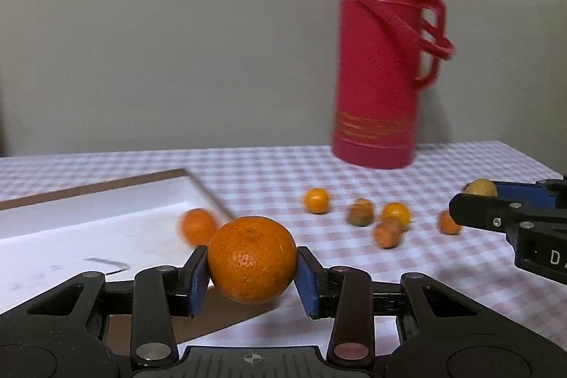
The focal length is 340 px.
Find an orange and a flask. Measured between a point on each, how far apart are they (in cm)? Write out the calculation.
Orange: pixel (252, 258), depth ≈ 13.0 cm
Flask: pixel (381, 64), depth ≈ 46.4 cm
Offset across the image ≈ 27.6 cm
Depth offset = 46.4 - 13.0 = 33.4 cm
Straight-line distance = sqrt(offset across the image^2 + depth offset^2) = sqrt(27.6^2 + 33.4^2) = 43.3 cm
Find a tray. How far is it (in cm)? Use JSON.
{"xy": [64, 222], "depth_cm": 34.0}
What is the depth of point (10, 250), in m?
0.291
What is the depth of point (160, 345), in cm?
6.4
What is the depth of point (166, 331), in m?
0.069
